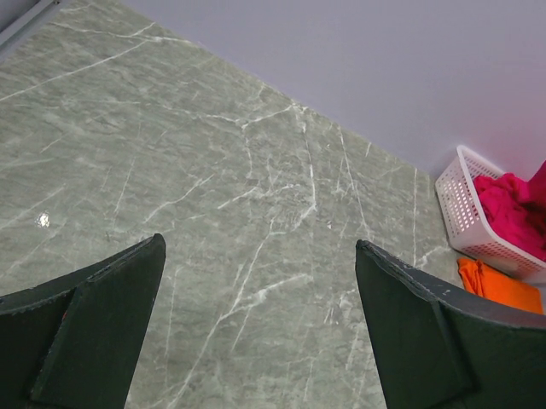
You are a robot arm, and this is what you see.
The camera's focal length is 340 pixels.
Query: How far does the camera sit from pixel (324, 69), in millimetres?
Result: 652
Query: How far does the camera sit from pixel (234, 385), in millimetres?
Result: 354
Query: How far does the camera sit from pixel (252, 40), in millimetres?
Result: 619
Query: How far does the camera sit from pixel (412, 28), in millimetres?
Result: 579
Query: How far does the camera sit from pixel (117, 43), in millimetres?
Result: 523
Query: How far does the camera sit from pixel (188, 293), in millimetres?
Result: 380
